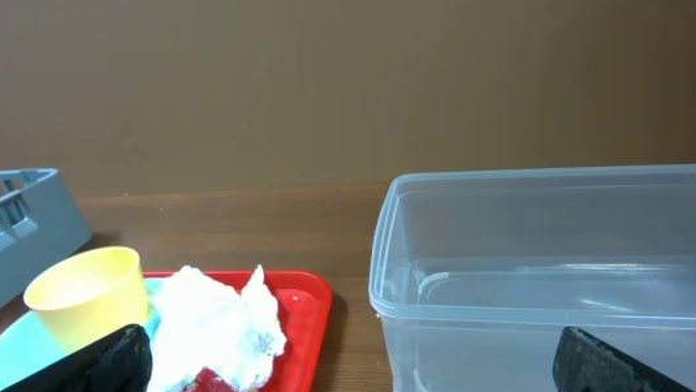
### Of the two, the surface at (190, 201) and the surface at (645, 201), which one is farther back?
the surface at (190, 201)

### At what distance from the camera does the surface at (266, 265) appear? (Unit: centimeters)
47.2cm

### Need to know the nearer one: the surface at (171, 262) or the surface at (111, 201).
the surface at (171, 262)

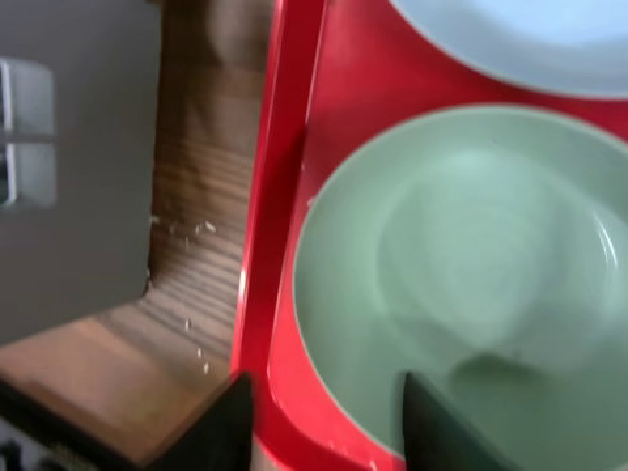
### Of the two, the surface at (106, 203) and the surface at (435, 219), which one is farther back?
the surface at (106, 203)

### At what distance from the camera does the surface at (275, 274) appear? (Unit: centimeters)
20.5cm

### Need to know the nearer one: the surface at (149, 145) or the surface at (325, 148).
the surface at (325, 148)

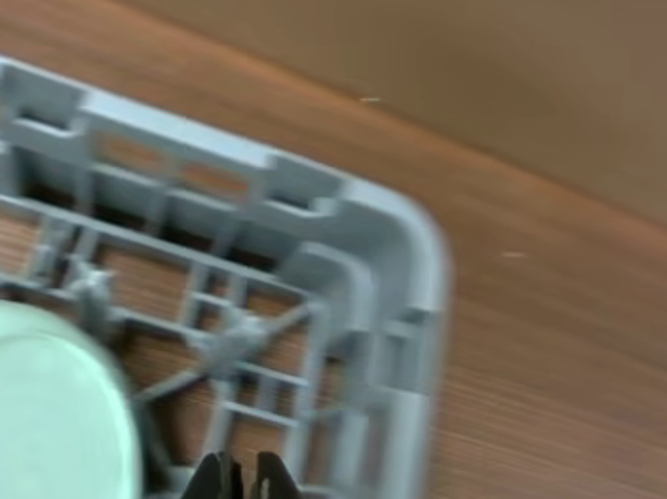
### Of the two, the surface at (622, 110) and the surface at (285, 291), which one is farther back?
the surface at (622, 110)

### At what distance from the camera does the surface at (242, 84) appear? (Unit: centimeters)
34.4cm

### Need to know the nearer one: the surface at (392, 131) or the surface at (57, 38).
the surface at (57, 38)

